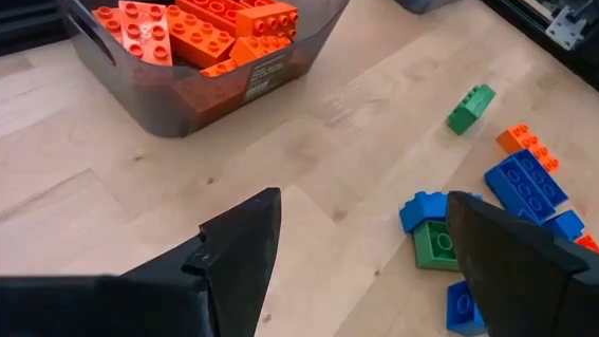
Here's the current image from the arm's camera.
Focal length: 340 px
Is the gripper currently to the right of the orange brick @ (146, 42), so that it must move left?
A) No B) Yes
B
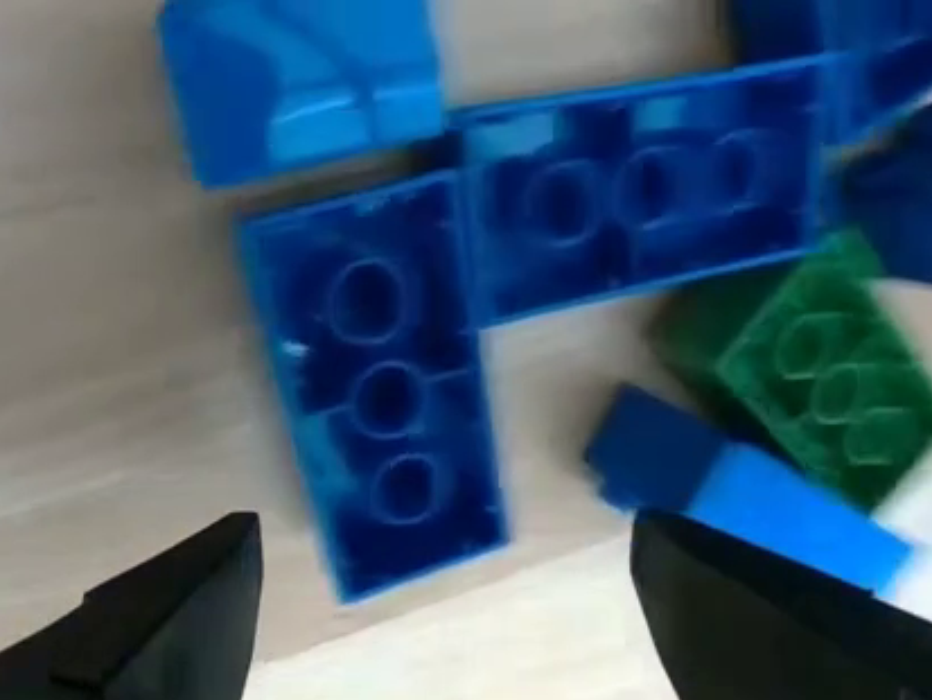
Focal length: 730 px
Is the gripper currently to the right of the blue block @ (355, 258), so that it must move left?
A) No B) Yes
B
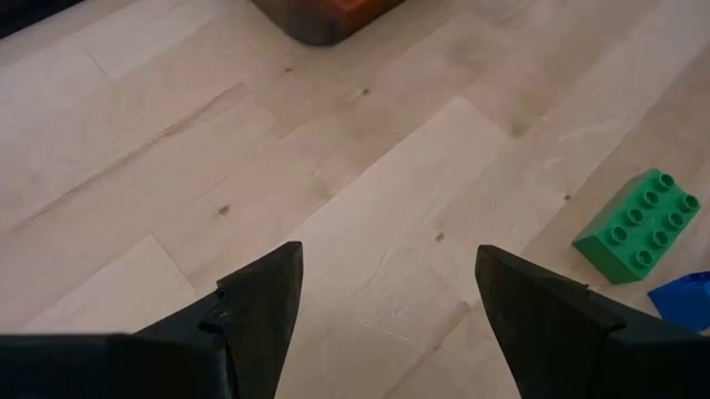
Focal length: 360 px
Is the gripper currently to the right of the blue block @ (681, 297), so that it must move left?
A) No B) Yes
A
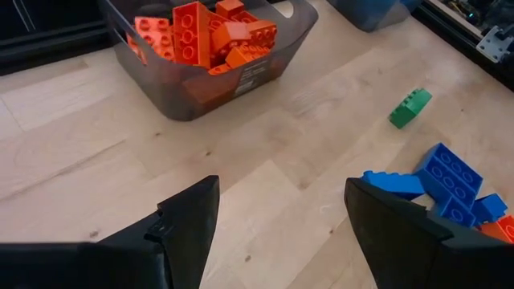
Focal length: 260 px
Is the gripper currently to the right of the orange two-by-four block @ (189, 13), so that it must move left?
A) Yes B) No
A
